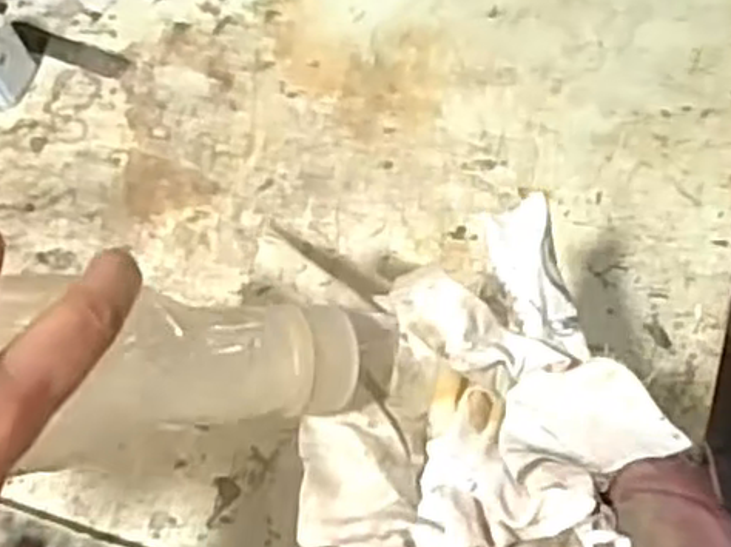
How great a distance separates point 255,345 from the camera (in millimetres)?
343

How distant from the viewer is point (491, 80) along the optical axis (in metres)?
0.604

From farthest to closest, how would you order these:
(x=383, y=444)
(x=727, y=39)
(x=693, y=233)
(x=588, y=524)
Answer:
(x=727, y=39), (x=693, y=233), (x=383, y=444), (x=588, y=524)

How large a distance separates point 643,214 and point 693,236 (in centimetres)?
3.1

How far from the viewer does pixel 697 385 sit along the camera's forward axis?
48.5cm

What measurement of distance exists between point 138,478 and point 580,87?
1.095 feet

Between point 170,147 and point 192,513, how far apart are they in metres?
0.230

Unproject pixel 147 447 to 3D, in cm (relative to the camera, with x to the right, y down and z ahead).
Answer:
(-10.7, 8.7, 52.6)

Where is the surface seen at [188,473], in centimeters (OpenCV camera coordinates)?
(-8.6, 10.0, 52.2)

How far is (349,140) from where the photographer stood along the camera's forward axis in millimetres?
601

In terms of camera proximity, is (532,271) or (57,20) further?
(57,20)

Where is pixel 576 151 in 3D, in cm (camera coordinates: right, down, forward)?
(12.5, -7.2, 56.8)

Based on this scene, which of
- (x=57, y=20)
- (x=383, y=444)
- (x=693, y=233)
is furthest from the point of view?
(x=57, y=20)

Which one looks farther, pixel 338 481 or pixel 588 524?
pixel 338 481

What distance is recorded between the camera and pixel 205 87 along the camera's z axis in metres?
0.643

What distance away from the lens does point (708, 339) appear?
1.627ft

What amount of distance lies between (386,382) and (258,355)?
0.230ft

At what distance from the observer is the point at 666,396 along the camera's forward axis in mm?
487

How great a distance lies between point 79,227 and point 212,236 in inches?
3.18

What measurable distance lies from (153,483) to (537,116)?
295 mm

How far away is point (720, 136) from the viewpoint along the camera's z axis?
0.556 meters

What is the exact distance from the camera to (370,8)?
0.651 meters

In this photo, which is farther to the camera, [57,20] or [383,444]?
[57,20]
